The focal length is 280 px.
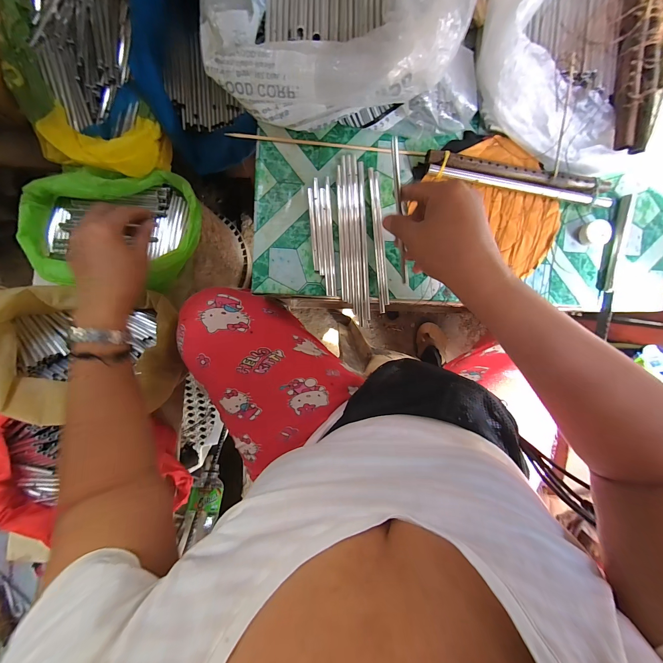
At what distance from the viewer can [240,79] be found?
0.922 ft

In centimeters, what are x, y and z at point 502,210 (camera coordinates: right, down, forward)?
(21.1, -14.9, 34.7)

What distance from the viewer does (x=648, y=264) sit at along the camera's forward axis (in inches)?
14.58

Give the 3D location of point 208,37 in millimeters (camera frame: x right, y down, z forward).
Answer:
(-121, -290, 278)

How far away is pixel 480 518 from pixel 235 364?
0.947 feet

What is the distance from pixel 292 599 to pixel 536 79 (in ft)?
1.658

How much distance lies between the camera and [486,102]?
320 millimetres

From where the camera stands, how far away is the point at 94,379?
0.952ft

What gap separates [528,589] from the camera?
0.531 ft

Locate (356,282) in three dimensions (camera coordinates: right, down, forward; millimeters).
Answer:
(30, -59, 341)

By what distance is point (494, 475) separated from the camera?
232mm

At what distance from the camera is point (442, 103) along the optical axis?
1.030 feet

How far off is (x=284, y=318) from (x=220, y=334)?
100 mm

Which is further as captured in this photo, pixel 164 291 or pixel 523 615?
pixel 164 291

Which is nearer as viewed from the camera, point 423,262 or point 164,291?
point 423,262

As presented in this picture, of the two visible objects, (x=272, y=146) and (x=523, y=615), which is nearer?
(x=523, y=615)

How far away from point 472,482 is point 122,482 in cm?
33.3

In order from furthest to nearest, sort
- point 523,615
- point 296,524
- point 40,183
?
point 40,183, point 296,524, point 523,615

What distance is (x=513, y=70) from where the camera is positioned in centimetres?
28.3

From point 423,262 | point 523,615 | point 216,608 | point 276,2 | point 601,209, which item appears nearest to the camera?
point 523,615

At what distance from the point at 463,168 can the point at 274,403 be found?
37.0 cm

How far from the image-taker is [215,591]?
181 mm

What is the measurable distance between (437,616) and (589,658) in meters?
0.069
